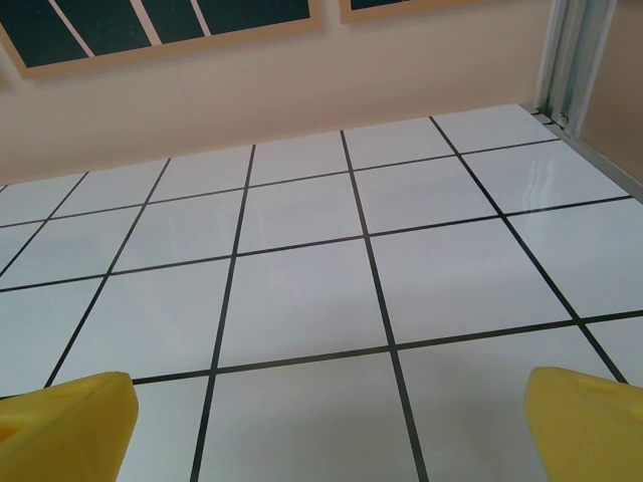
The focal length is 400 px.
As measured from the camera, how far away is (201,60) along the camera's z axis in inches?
16.75

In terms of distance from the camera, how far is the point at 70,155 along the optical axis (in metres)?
0.48

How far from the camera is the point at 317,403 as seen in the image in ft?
0.64

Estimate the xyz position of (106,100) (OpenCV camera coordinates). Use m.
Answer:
(-0.243, -0.164, 0.446)

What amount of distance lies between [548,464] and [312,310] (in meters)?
0.17

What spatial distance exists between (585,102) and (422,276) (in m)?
0.33

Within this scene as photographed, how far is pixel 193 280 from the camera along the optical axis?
28.3 centimetres

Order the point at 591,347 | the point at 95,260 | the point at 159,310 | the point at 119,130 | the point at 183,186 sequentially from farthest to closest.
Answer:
the point at 119,130, the point at 183,186, the point at 95,260, the point at 159,310, the point at 591,347

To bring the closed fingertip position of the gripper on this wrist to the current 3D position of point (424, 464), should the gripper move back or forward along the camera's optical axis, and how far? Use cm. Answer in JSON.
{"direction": "forward", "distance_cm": 7.4}

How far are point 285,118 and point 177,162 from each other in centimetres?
13.4

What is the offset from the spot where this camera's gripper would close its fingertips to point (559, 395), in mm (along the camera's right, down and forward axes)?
(47, -4, -13)

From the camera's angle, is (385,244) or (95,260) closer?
(385,244)

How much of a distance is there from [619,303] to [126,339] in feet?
0.95

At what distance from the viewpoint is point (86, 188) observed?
1.403 feet

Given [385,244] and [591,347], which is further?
[385,244]

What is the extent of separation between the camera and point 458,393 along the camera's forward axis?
0.621ft

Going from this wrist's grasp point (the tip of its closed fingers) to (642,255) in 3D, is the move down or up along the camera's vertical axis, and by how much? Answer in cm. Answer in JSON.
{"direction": "up", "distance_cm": 2.8}

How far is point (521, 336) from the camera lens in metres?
0.21

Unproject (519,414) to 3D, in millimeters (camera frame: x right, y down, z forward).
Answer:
(90, 76, 177)

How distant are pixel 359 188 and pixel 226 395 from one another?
206mm

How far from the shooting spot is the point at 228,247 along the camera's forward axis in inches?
12.08

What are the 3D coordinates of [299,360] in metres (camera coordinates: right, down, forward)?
(-0.012, 0.063, 0.217)

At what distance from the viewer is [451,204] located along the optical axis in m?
0.31

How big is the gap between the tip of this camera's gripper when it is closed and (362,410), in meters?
0.11

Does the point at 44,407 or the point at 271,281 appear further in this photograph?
the point at 271,281

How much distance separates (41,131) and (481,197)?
0.49 m

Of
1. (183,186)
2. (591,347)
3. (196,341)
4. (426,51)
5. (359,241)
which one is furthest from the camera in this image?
(426,51)
